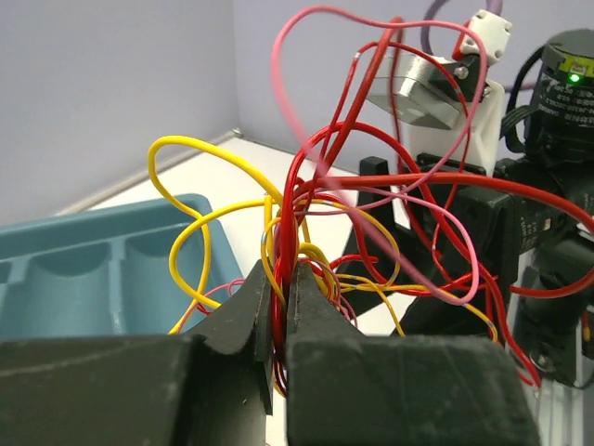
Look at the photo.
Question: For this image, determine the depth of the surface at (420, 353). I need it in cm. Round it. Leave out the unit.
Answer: 3

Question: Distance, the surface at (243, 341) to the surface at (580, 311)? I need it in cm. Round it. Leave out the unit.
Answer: 52

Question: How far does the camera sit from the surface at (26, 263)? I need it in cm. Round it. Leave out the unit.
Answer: 47

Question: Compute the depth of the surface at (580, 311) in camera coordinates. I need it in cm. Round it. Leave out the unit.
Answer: 44

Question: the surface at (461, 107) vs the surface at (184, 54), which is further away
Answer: surface at (184, 54)

